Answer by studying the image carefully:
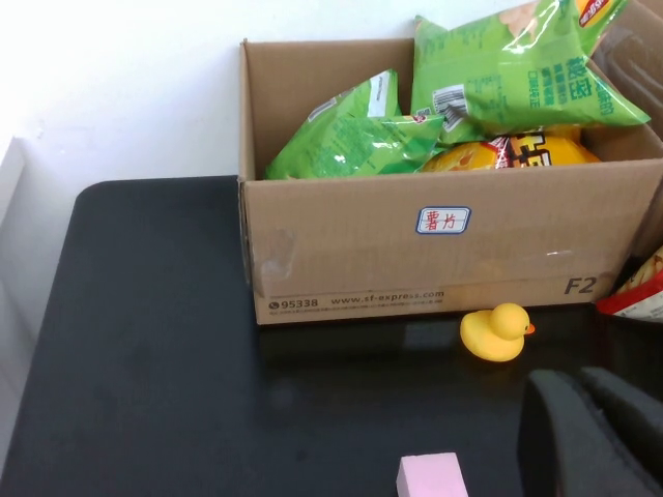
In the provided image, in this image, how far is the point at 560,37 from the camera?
1.509 feet

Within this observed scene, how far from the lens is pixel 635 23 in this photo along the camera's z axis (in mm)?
545

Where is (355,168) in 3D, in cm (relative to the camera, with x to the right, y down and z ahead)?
(2.2, -6.9, 48.3)

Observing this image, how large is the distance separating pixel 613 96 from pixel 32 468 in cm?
48.2

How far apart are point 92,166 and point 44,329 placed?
0.203 m

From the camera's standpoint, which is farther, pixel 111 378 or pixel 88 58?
pixel 88 58

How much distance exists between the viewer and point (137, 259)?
57.7 cm

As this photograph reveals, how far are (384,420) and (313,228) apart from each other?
0.150 metres

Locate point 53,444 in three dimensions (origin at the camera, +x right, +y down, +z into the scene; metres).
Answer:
(-0.191, 0.131, 0.440)

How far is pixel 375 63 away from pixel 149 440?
379mm

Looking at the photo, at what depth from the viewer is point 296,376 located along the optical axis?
1.588ft

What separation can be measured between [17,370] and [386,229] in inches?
18.91

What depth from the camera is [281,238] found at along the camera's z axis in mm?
447

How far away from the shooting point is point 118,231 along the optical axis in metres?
0.606

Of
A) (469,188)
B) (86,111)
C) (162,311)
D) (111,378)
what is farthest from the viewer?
(86,111)

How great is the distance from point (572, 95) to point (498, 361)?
20.8 centimetres

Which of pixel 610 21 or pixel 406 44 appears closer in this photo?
pixel 610 21

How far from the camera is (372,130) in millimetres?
480

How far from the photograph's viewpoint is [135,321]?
0.523m

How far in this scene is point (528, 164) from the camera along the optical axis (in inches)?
20.38

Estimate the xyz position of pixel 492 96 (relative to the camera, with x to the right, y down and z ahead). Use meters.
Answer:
(0.126, -0.123, 0.482)

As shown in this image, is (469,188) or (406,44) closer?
(469,188)

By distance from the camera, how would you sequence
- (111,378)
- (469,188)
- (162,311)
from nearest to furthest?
(469,188) → (111,378) → (162,311)
